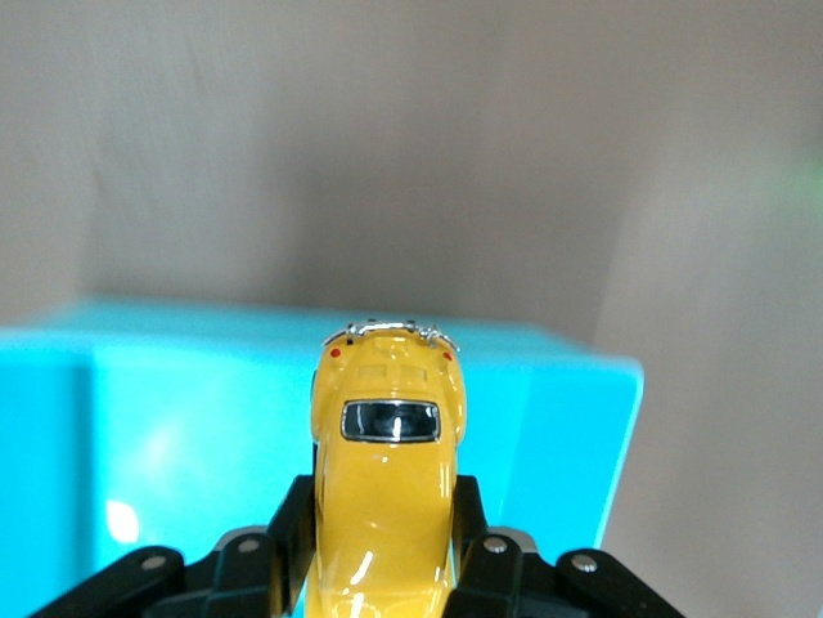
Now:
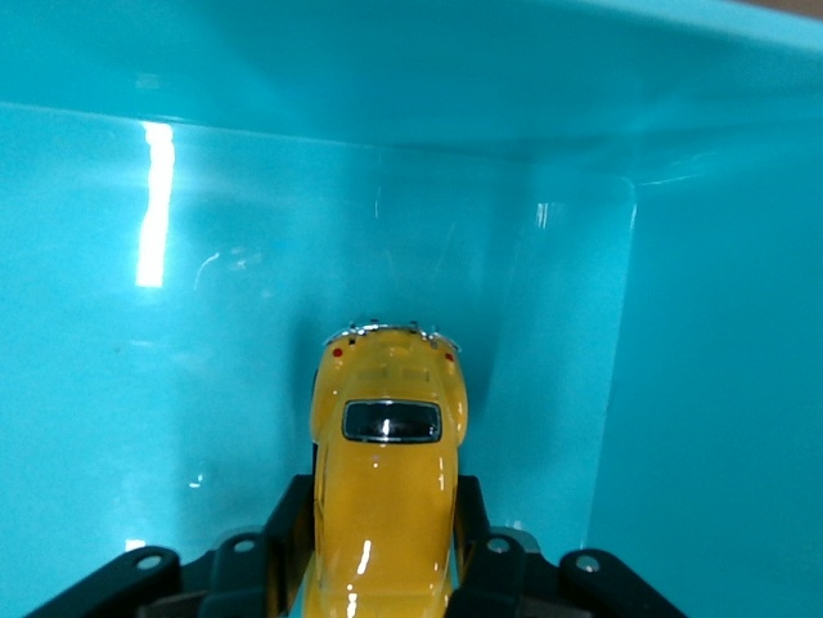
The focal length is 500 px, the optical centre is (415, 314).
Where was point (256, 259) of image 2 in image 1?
hidden
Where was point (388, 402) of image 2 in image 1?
moved
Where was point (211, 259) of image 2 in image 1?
hidden
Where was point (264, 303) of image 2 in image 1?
hidden
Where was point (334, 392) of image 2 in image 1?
moved
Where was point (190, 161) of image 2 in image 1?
hidden
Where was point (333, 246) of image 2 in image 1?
hidden
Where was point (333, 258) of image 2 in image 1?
hidden
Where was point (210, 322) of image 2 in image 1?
hidden
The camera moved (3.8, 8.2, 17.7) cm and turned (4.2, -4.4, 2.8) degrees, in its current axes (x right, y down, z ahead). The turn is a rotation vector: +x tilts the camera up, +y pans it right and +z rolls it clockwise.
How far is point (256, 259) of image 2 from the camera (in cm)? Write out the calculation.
Match in image 1: hidden, so can't triangulate
Estimated depth ~ 15.6 cm
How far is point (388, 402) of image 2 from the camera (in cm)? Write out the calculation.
Match in image 1: it moved, so can't triangulate
Estimated depth ~ 13.2 cm
